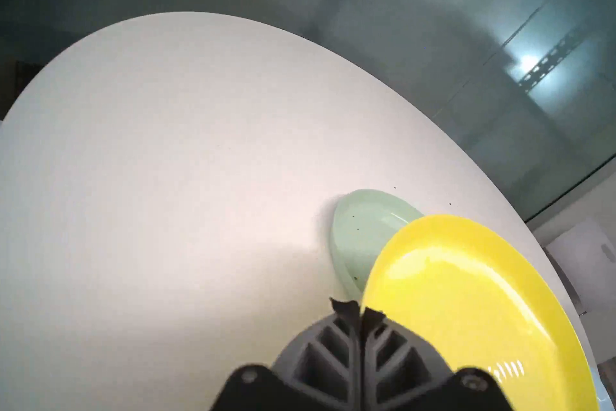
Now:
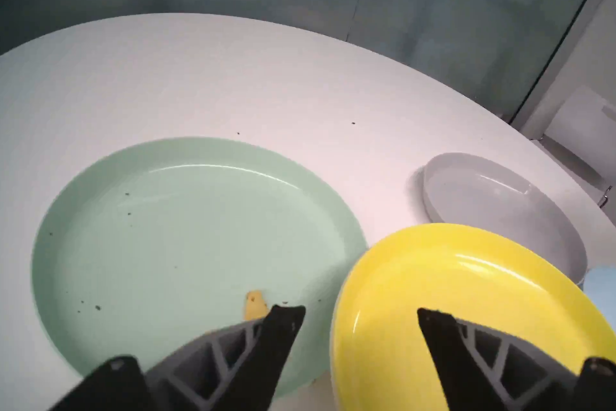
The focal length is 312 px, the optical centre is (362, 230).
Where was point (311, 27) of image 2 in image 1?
[411, 101]
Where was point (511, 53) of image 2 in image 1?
[544, 173]
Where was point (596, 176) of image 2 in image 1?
[577, 299]
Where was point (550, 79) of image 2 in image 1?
[566, 203]
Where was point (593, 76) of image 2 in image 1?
[604, 215]
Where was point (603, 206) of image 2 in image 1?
hidden
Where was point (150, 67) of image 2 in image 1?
[335, 107]
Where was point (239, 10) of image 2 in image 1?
[369, 67]
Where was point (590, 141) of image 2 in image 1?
[581, 267]
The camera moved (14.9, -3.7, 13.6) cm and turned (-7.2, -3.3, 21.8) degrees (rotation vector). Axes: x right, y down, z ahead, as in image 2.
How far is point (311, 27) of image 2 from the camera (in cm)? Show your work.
Match in image 1: (411, 101)
Lens distortion: too large to triangulate
Estimated depth ~ 73.4 cm
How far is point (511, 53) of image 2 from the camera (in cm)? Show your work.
Match in image 1: (544, 173)
Lens distortion: too large to triangulate
Estimated depth ~ 128.1 cm
